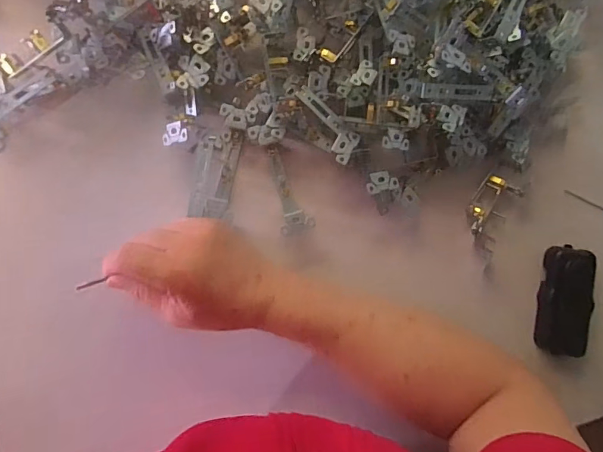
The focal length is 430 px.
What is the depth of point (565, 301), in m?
0.436
